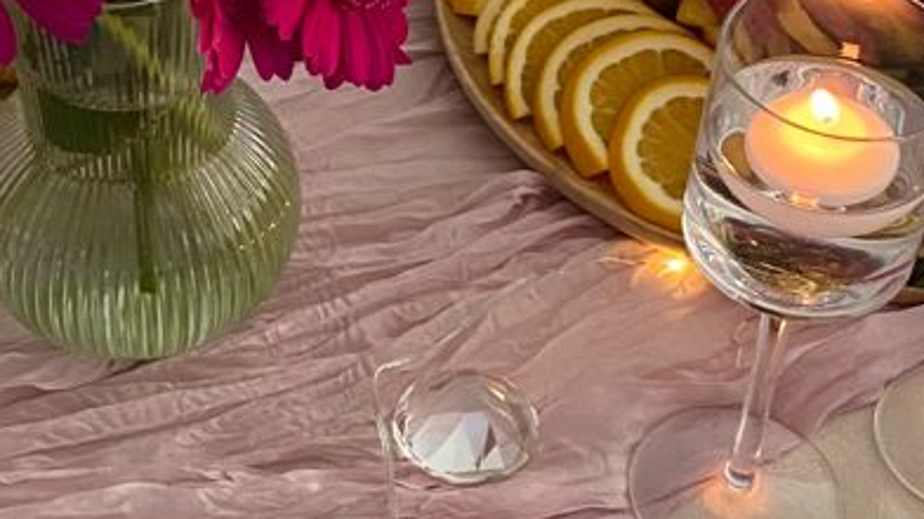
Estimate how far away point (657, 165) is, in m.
1.24
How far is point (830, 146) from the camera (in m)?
0.94
